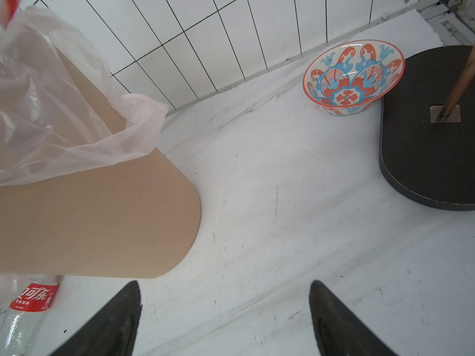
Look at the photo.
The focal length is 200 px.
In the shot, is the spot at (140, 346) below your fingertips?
yes
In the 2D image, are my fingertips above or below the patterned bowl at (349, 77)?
below
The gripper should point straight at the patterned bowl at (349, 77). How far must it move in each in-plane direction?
right 20.5 cm / up 7.9 cm
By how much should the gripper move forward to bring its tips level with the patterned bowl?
around 30.8 cm
